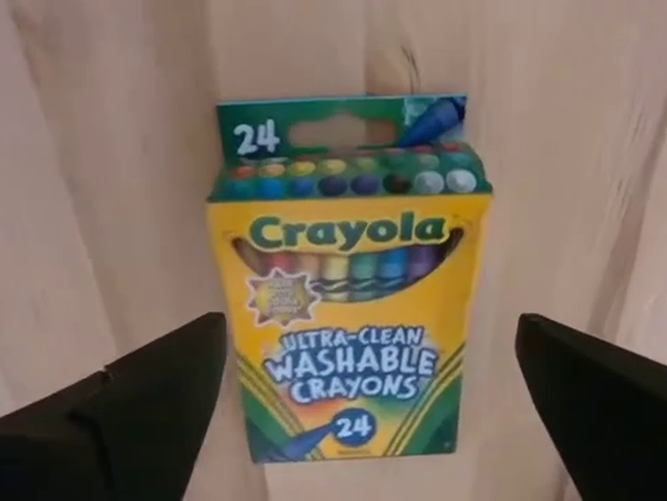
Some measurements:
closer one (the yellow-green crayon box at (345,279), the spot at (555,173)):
the yellow-green crayon box at (345,279)
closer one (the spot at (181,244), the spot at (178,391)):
the spot at (178,391)
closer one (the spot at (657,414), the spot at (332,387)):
the spot at (657,414)
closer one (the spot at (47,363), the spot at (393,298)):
the spot at (393,298)
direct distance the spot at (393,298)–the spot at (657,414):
2 in
